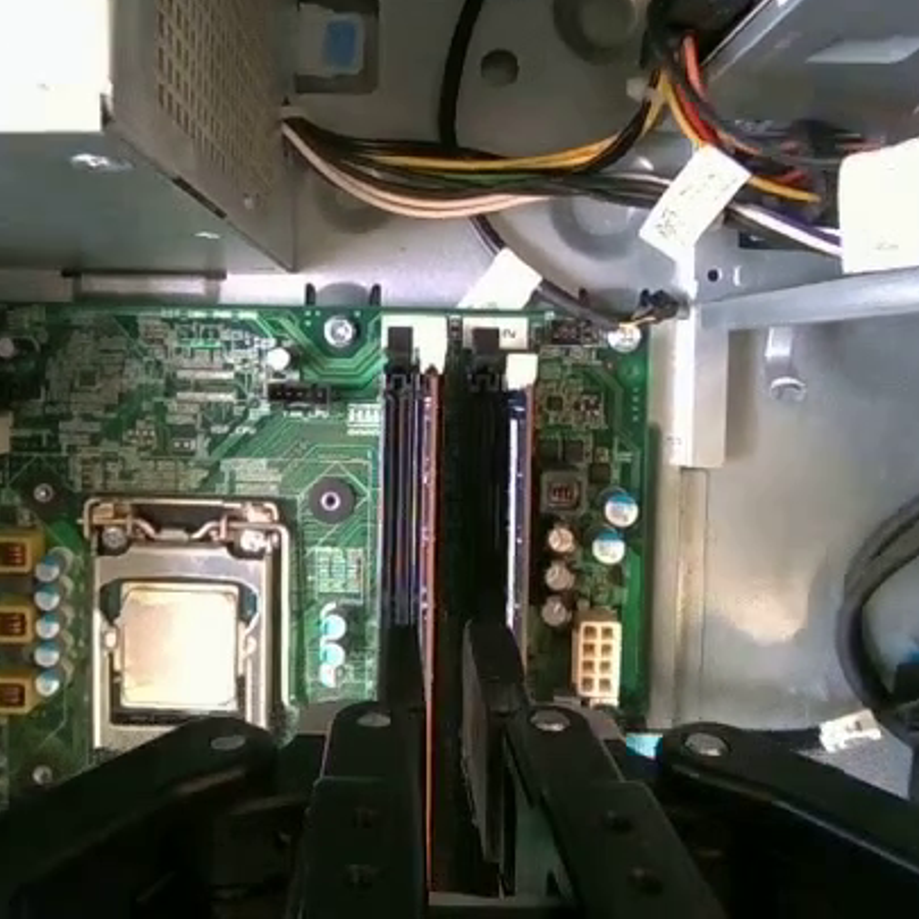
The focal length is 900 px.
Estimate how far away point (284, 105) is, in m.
0.218
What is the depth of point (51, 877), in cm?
7.9
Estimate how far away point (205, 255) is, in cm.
19.7
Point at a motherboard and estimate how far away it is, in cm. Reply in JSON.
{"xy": [32, 534], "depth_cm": 23.0}
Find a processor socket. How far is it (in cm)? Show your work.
Location: (187, 568)
Edges: (96, 622), (277, 622)
Size in the image = 277 - 96 = 181 px
Real size ≈ 4.6 cm
Depth = focal length · real size / size in the image = 900 · 4.6 / 181 = 22.9 cm
